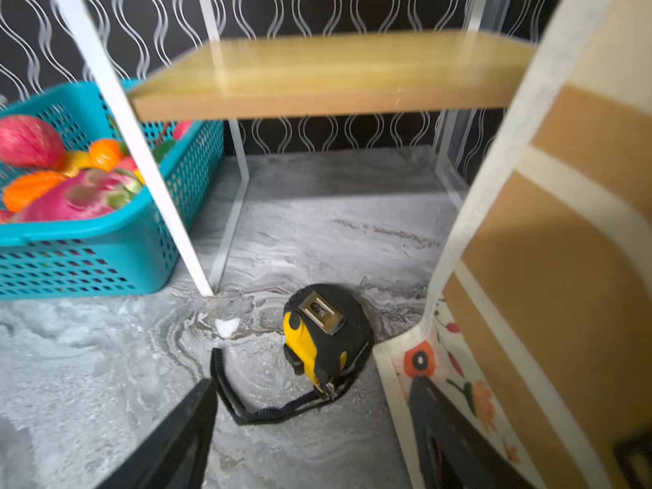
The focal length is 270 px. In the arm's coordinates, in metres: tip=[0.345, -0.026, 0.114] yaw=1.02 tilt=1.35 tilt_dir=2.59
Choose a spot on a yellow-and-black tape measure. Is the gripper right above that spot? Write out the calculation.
Yellow-and-black tape measure: at (324, 335)
Where the gripper would land: (314, 476)
Offset right in the image ≈ 0.008 m
Offset up in the image ≈ 0.066 m
Image right, in the arm's axes = (cos(yaw), sin(yaw)) = (cos(1.02), sin(1.02)) = (0.523, 0.852)
Image up, in the arm's axes = (-sin(yaw), cos(yaw)) = (-0.852, 0.523)
Move = offset right * image right + offset up * image up = 0.008 * (0.523, 0.852) + 0.066 * (-0.852, 0.523) = (-0.052, 0.041) m
New position = tip + move = (0.345, -0.026) + (-0.052, 0.041) = (0.293, 0.015) m
Distance to move = sqrt((-0.052)^2 + 0.041^2) = 0.066 m
Lined up (within 0.02 m)? 0.066 >= 0.02, so no
